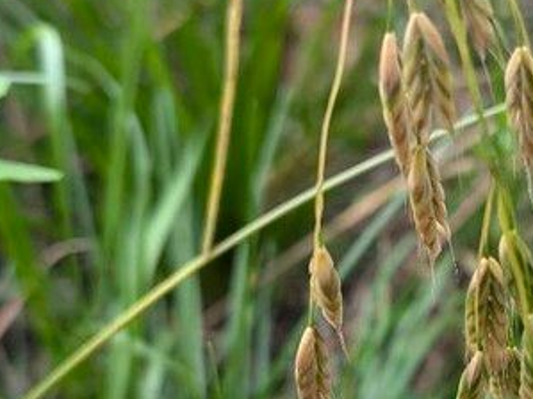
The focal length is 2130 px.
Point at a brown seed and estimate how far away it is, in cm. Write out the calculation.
Pixel: (394, 102)
Edge pixels: (387, 32), (403, 173)
Apparent size = √((403 - 387)² + (173 - 32)²) = 142 px
Physical size ≈ 1.8 cm
Distance = focal length × physical size / apparent size = 2130 × 1.8 / 142 = 27.0 cm
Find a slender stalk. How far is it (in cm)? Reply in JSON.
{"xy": [346, 38], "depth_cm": 28.3}
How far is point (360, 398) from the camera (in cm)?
46.2
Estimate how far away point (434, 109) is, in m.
0.278
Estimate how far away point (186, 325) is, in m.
0.474
